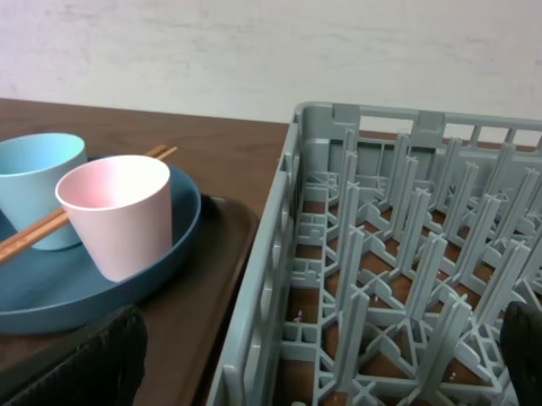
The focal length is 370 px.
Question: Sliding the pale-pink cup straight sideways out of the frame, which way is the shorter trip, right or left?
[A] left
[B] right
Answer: [A]

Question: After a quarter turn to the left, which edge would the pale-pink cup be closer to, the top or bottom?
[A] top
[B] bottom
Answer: [B]

